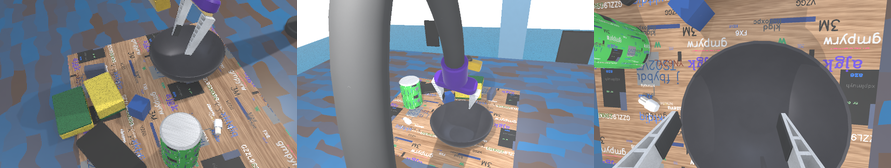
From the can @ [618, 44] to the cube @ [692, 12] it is 111 millimeters.
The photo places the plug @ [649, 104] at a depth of 223 millimeters.
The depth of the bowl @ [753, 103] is 201 millimeters.
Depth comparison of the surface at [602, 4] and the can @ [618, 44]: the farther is the surface at [602, 4].
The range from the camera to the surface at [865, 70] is 175 millimeters.
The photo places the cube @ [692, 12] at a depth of 169 millimeters.
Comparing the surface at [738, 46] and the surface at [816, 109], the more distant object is the surface at [816, 109].
